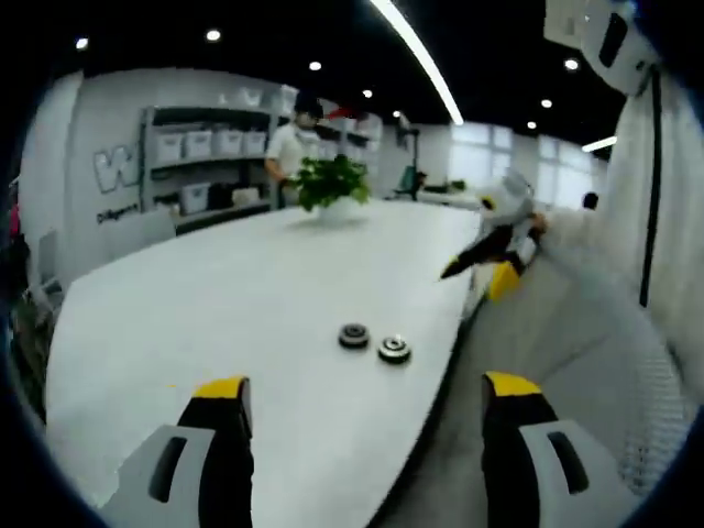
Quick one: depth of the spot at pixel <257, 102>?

~179 centimetres.

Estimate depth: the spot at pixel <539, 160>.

~337 centimetres.

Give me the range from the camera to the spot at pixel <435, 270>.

~54 centimetres.

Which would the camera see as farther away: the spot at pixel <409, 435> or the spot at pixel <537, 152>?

The spot at pixel <537, 152>.

